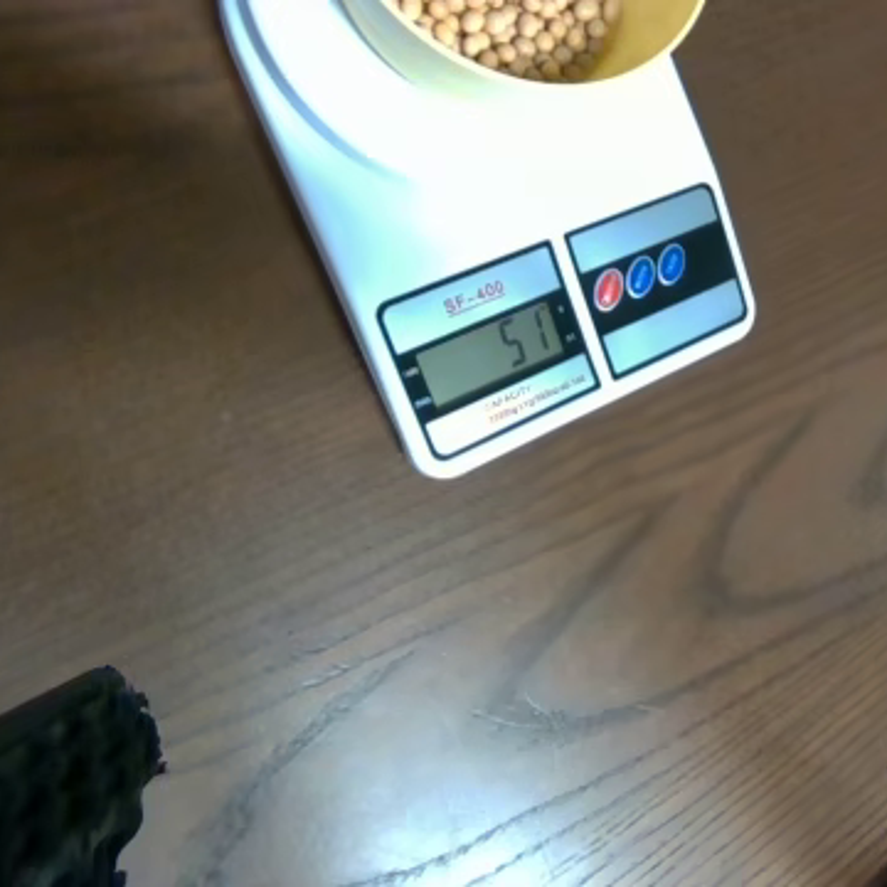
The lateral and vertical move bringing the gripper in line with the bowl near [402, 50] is 4 cm to the left and 7 cm up.
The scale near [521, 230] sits 21 cm from the gripper's fingertips.
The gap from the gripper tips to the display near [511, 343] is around 19 cm.
